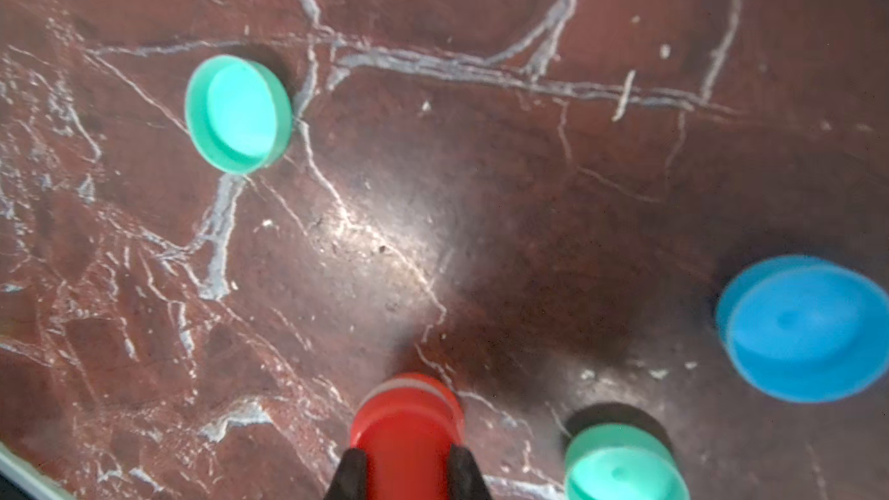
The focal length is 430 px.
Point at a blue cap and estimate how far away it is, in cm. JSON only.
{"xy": [808, 323], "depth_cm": 8.7}
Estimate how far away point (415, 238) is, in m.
0.109
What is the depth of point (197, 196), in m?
0.126
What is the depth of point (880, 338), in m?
0.081
